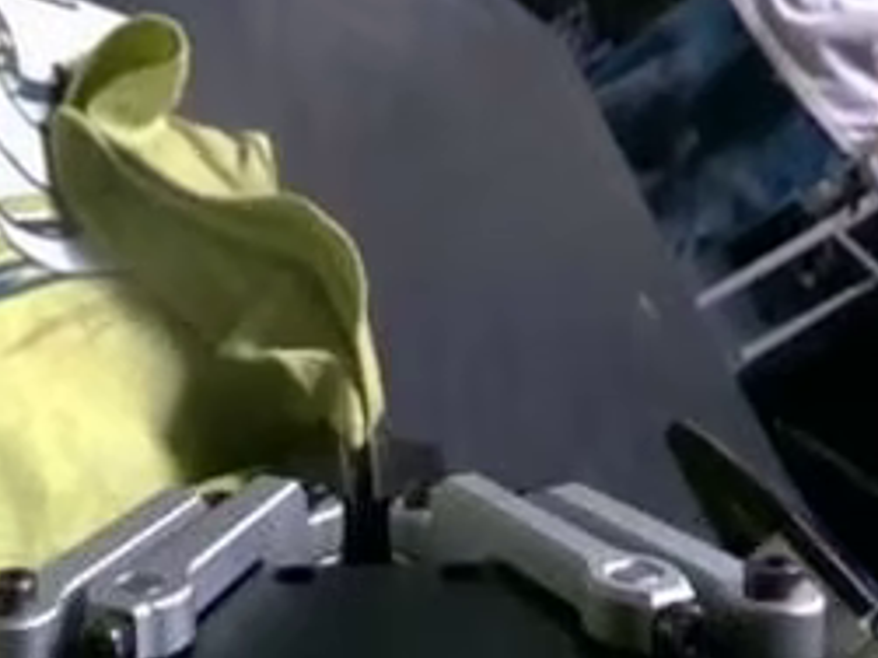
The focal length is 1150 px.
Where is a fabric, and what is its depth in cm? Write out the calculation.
Position in the image: (732, 152)
Opposite edges: (637, 42), (769, 219)
Size in the image = √((769 - 637)² + (219 - 42)²) = 221 px
True size ≈ 34.3 cm
Distance from the camera = focal length · true size / size in the image = 1150 · 34.3 / 221 = 178.5 cm
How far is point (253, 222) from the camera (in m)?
0.280
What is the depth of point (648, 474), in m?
0.492
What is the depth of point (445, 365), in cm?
39.9
